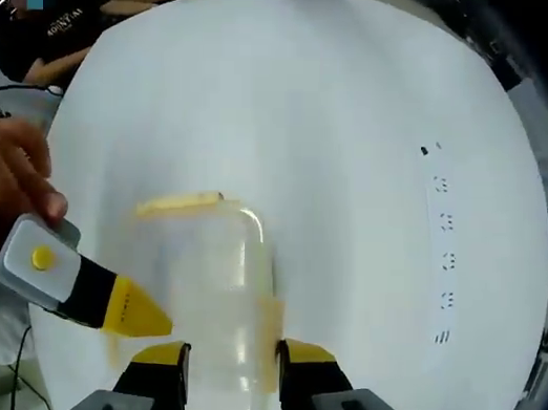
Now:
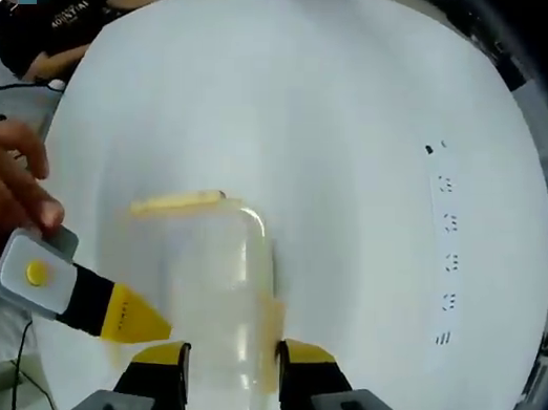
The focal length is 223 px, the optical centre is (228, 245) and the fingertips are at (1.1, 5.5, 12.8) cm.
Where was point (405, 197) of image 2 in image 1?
[400, 199]
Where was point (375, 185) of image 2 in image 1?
[368, 187]
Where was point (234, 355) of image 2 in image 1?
[234, 357]
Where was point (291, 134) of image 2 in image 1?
[284, 138]
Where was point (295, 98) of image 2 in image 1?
[290, 102]
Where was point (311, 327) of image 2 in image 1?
[310, 326]
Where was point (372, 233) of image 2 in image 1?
[365, 235]
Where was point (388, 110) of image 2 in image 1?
[383, 113]
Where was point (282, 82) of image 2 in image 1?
[277, 86]
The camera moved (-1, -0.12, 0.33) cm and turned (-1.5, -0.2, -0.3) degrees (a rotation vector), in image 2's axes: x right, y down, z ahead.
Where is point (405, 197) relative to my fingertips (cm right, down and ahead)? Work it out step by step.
Same point in image 1: (400, 199)
Lens distortion: too large to triangulate
Estimated depth ≈ 16.1 cm
Right of the camera ≈ 17.2 cm
Down from the camera ≈ -4.7 cm
From the fingertips = (right, down, depth) - fingertips = (17.2, -4.7, 16.1) - (1.1, 5.5, 12.8) = (16.1, -10.2, 3.3) cm
Is that point where the fingertips would close? no
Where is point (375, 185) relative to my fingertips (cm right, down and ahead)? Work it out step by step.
Same point in image 1: (368, 187)
Lens distortion: too large to triangulate
Estimated depth ≈ 16.9 cm
Right of the camera ≈ 13.7 cm
Down from the camera ≈ -5.7 cm
From the fingertips = (right, down, depth) - fingertips = (13.7, -5.7, 16.9) - (1.1, 5.5, 12.8) = (12.6, -11.2, 4.1) cm
Is that point where the fingertips would close? no
